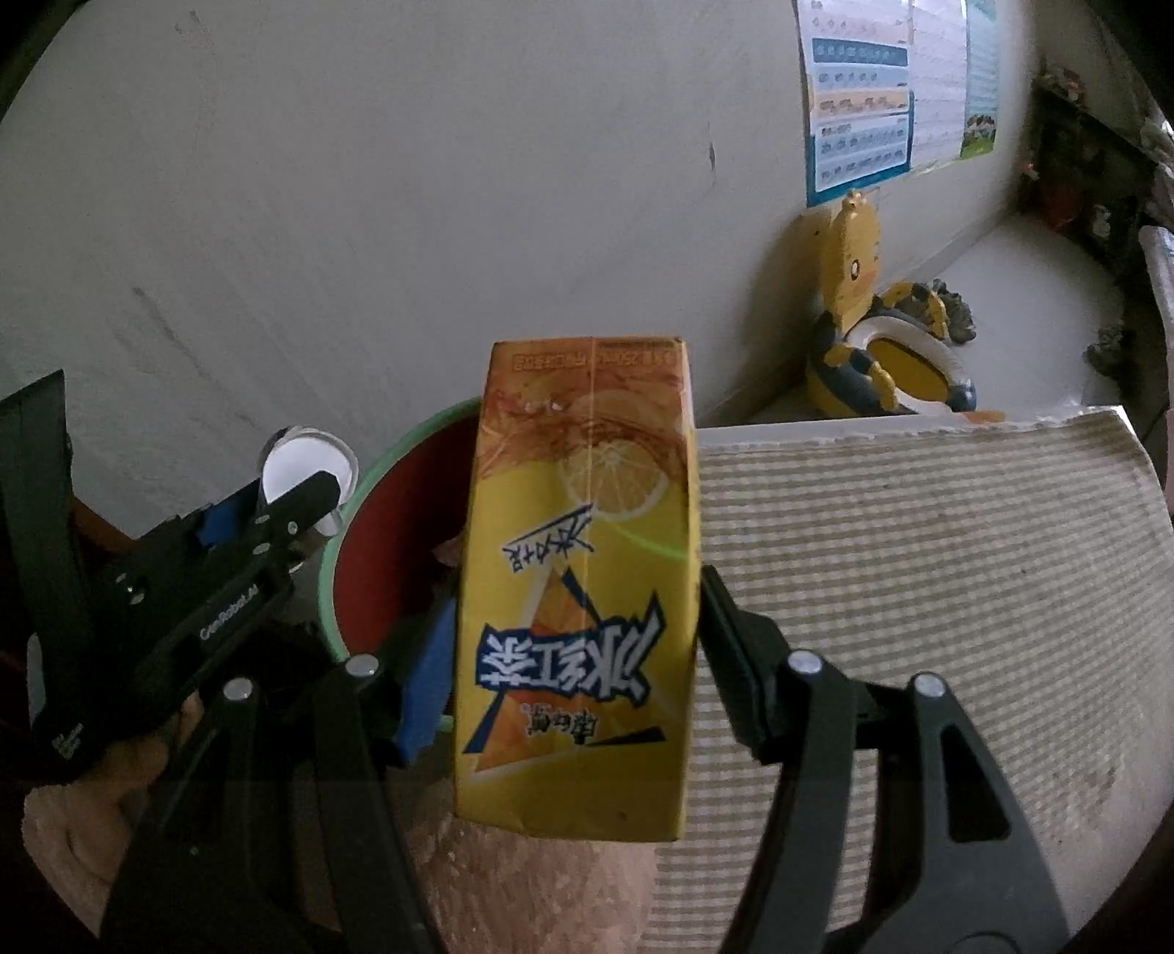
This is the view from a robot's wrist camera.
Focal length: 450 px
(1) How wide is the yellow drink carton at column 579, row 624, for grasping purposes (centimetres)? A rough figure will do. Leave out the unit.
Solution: 5
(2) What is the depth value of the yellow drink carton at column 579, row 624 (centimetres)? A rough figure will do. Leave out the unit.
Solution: 10
